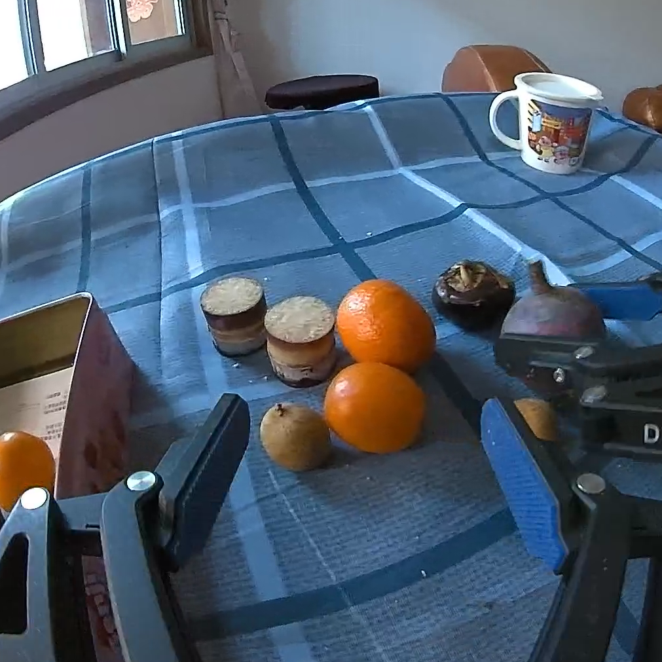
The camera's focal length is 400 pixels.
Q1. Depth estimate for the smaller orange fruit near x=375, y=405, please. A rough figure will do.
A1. 15 centimetres

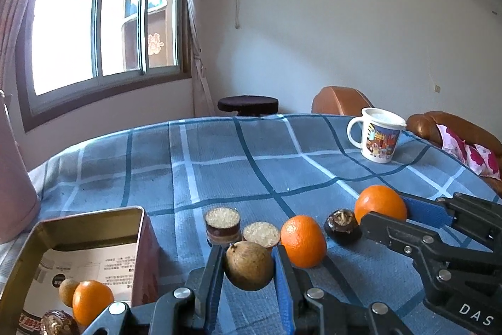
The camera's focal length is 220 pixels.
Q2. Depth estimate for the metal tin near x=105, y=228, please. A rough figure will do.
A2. 19 centimetres

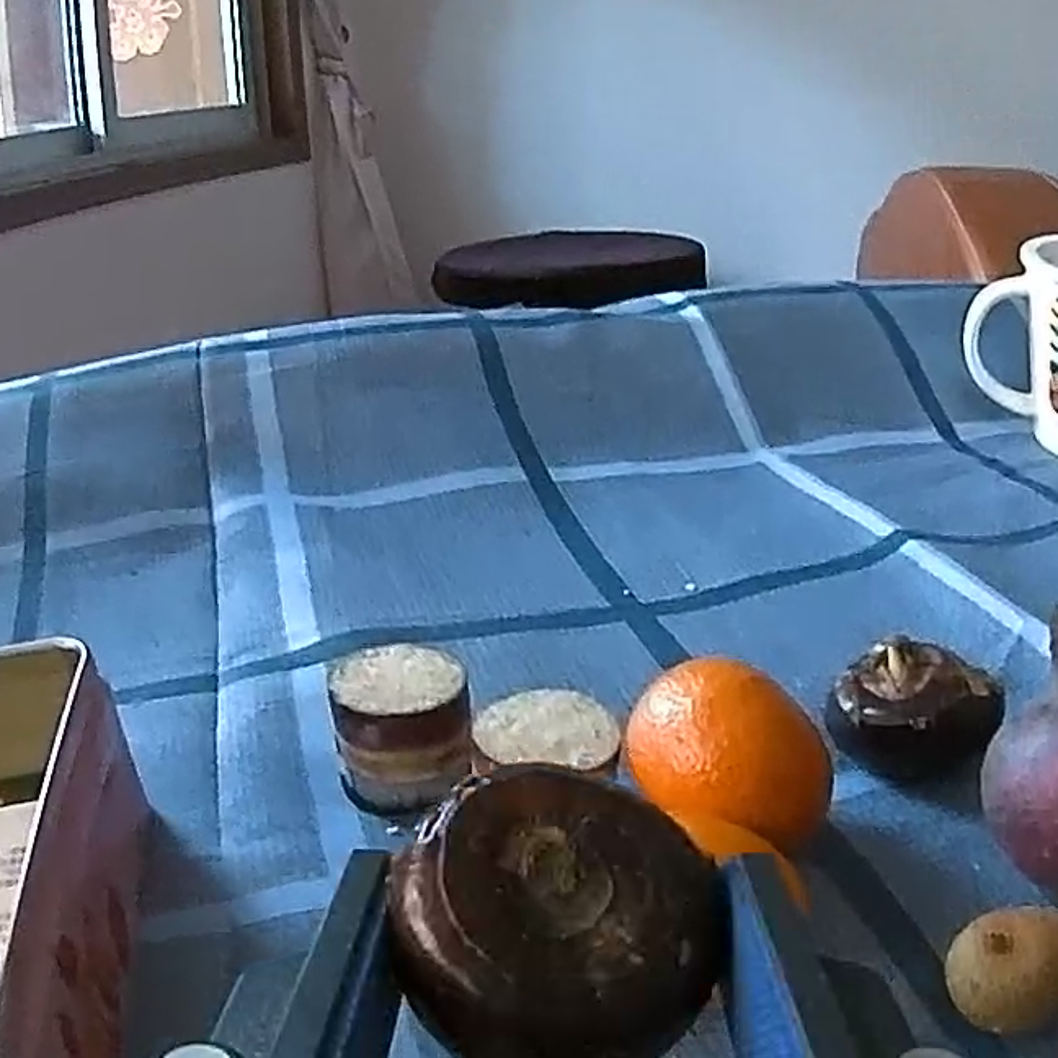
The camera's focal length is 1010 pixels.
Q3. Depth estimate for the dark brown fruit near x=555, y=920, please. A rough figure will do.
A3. 10 centimetres

